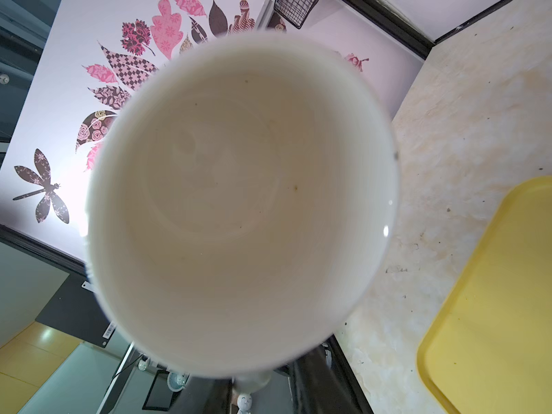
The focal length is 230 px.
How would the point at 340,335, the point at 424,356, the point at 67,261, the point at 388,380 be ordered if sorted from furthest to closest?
the point at 67,261
the point at 340,335
the point at 388,380
the point at 424,356

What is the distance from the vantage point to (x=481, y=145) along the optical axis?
0.389 m

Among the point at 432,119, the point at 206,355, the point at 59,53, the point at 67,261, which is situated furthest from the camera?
the point at 67,261

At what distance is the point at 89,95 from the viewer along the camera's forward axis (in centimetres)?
60.8

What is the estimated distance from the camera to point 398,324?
0.384 m

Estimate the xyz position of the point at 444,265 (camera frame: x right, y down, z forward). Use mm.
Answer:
(243, 78, 359)

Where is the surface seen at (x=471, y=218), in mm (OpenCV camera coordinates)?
(278, 14, 354)

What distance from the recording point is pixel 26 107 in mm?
589

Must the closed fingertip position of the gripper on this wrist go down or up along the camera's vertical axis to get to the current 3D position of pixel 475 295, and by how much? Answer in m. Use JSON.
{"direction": "down", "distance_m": 0.054}

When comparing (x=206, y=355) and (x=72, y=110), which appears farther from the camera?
(x=72, y=110)

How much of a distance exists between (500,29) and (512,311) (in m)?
0.494

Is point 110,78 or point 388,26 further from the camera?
point 388,26

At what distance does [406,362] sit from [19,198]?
100.7 centimetres

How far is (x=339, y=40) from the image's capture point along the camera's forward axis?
672 mm

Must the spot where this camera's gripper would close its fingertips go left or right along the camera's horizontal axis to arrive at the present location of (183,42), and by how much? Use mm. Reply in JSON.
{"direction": "left", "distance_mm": 254}

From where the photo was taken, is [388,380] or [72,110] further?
[72,110]

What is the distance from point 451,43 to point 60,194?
3.671 feet

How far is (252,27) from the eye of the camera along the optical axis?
0.635 metres

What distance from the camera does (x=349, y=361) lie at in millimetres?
438

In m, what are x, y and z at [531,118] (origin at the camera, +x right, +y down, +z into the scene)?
(0.348, -0.114, 0.338)

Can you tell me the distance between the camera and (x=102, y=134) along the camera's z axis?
63.2 cm

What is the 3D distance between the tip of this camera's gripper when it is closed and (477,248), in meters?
0.342

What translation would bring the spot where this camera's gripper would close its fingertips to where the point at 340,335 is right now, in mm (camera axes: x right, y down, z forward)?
(135, 195, 392)

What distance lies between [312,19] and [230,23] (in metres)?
0.234

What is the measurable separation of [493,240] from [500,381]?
5.65 inches

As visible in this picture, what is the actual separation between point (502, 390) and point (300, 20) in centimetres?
76.1

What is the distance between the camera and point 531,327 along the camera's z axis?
25.2cm
